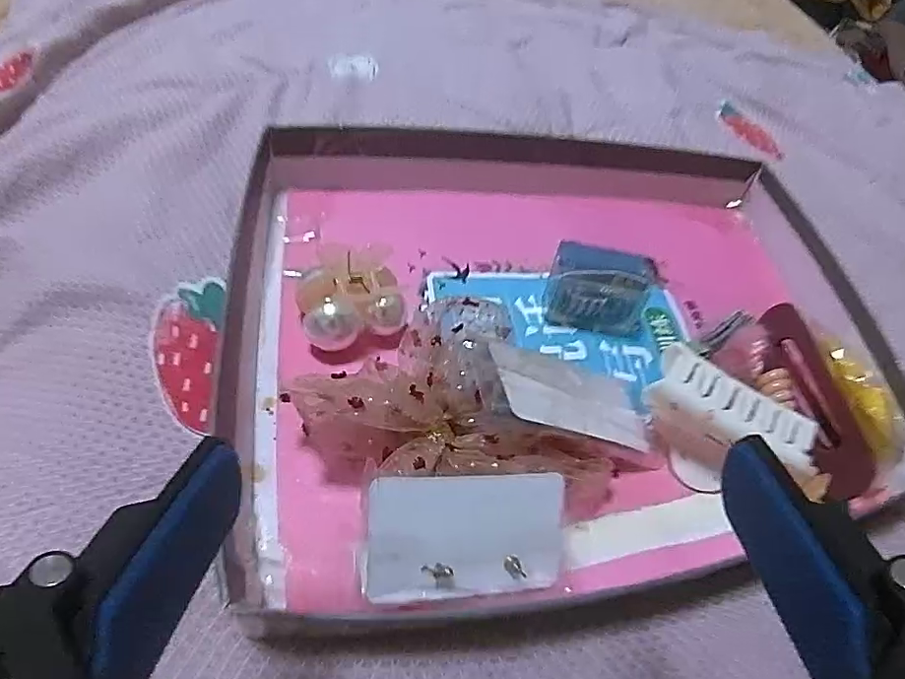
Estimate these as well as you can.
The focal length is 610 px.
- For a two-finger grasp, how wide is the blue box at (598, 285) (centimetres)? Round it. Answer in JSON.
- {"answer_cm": 5}
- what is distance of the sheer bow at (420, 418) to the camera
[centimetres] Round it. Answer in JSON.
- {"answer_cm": 20}
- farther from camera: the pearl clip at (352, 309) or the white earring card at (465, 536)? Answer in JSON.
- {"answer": "pearl clip"}
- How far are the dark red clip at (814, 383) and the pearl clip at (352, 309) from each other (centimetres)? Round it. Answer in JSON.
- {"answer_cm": 21}
